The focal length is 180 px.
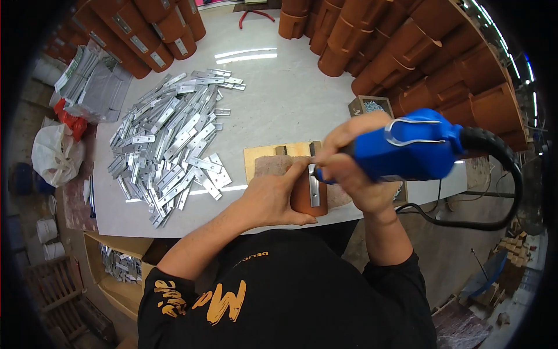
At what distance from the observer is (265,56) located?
0.414 m

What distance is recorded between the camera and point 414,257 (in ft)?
0.817

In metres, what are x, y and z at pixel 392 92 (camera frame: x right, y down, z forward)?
(0.305, -0.255, 0.368)

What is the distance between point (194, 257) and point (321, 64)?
0.549 m

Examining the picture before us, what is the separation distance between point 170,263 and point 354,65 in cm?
64.5

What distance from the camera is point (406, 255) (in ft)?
0.795

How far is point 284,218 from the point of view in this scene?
0.292 meters

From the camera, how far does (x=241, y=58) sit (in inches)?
16.11

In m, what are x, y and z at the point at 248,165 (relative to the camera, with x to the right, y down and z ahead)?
(-0.071, -0.048, 0.396)

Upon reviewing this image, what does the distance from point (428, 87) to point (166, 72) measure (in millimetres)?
685

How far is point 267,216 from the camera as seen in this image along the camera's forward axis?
0.277 meters

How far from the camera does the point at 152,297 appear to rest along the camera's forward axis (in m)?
0.192

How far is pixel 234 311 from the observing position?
0.530 feet

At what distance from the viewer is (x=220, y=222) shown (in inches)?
10.90

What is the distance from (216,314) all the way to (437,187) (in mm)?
720

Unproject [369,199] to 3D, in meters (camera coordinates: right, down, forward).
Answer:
(0.069, 0.010, 0.129)
